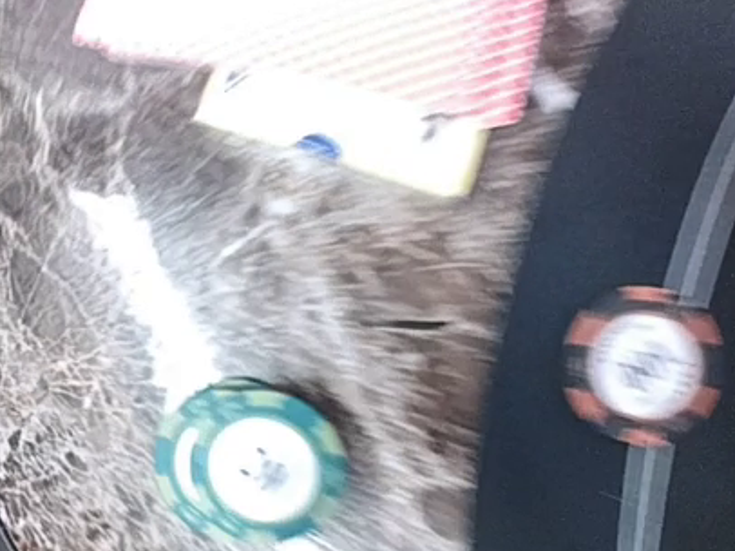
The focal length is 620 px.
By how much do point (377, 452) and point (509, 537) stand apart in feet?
0.137

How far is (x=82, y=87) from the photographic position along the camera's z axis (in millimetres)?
165

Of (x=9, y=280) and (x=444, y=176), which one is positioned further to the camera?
(x=9, y=280)

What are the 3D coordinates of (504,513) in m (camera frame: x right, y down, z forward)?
(0.036, 0.061, 0.149)

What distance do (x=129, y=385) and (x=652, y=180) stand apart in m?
0.150

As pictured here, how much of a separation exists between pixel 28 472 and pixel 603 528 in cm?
16.7

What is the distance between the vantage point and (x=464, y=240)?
0.155m

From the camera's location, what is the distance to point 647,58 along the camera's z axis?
5.94 inches

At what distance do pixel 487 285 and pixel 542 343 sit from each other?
20mm

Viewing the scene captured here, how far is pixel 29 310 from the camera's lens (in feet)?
0.535

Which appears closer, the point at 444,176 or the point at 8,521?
the point at 444,176

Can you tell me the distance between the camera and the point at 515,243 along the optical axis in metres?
0.154

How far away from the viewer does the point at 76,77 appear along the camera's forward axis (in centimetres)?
16.5

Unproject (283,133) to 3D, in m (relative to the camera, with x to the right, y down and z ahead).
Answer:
(-0.019, -0.033, 0.139)

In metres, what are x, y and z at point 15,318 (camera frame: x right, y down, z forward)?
(-0.104, 0.011, 0.163)

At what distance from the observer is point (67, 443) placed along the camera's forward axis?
6.33 inches

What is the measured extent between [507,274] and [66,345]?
0.123 m

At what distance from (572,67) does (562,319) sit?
0.067m

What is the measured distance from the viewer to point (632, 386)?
0.475 ft

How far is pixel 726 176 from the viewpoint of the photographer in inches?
5.82

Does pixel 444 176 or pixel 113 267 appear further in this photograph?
pixel 113 267
